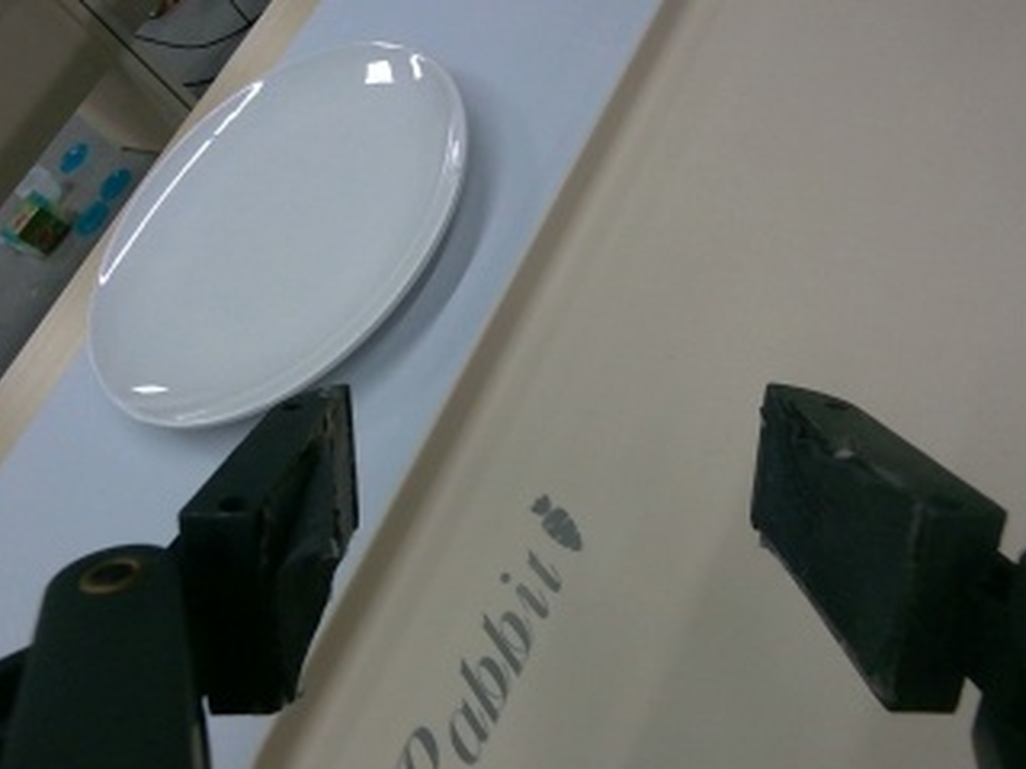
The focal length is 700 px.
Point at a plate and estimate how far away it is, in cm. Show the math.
Pixel: (270, 225)
Edge pixels: (111, 399), (442, 68)
Span in pixels = √((442 - 111)² + (399 - 68)²) = 468 px
Physical span ≈ 20.5 cm
Distance from the camera = focal length · physical span / span in pixels = 700 · 20.5 / 468 = 30.7 cm
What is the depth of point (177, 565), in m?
0.068
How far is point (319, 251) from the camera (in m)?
0.304
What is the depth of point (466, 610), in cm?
20.4
